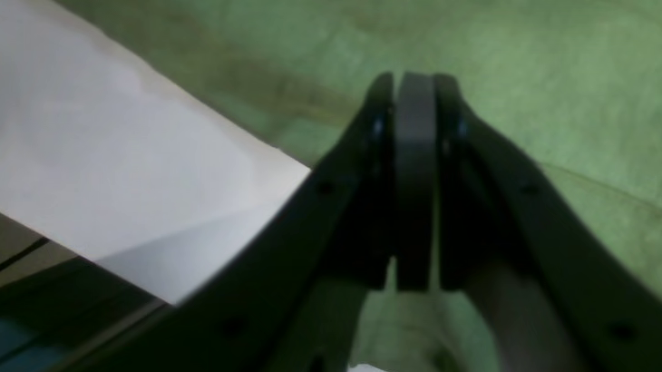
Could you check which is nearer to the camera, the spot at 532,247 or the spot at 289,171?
the spot at 532,247
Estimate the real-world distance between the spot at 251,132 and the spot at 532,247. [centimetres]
14.3cm
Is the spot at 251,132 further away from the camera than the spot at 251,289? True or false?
true
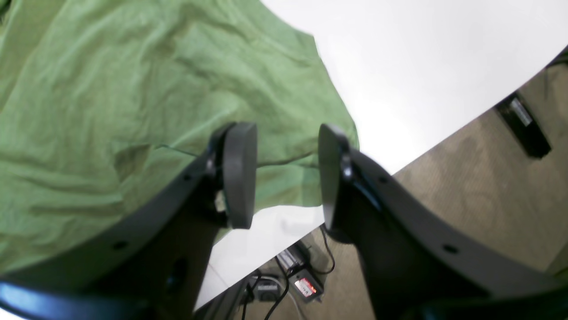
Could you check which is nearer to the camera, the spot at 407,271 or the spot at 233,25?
the spot at 407,271
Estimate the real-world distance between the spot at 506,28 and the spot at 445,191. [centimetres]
86.3cm
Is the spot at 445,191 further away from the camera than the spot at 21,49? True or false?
true
